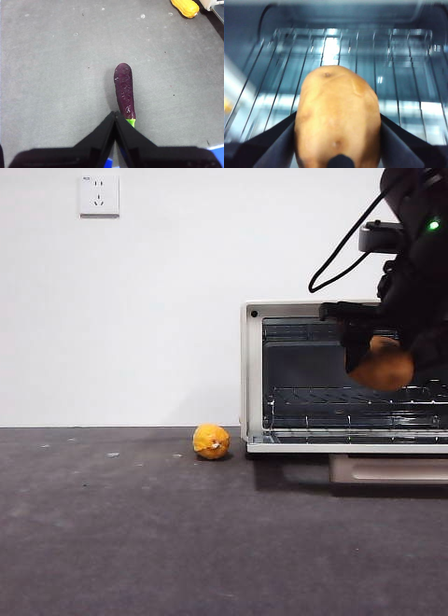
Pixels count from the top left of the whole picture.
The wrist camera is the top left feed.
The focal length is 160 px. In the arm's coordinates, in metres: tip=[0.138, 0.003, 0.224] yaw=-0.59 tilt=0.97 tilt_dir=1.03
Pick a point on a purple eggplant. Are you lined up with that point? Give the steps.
Purple eggplant: pixel (124, 89)
Spot straight below the gripper: (125, 165)
Offset right in the image ≈ 0.008 m
Offset up in the image ≈ 0.138 m
Image right, in the arm's axes = (cos(yaw), sin(yaw)) = (cos(-0.59), sin(-0.59)) = (0.831, -0.556)
Image up, in the arm's axes = (-sin(yaw), cos(yaw)) = (0.556, 0.831)
Move = offset right × image right + offset up × image up = 0.008 × (0.831, -0.556) + 0.138 × (0.556, 0.831) = (0.083, 0.110) m
Target = tip + move = (0.138, 0.003) + (0.083, 0.110) = (0.221, 0.113) m
Length of the move = √(0.083² + 0.110²) = 0.138 m
Lined up (within 0.02 m)? 0.138 ≥ 0.02, so no
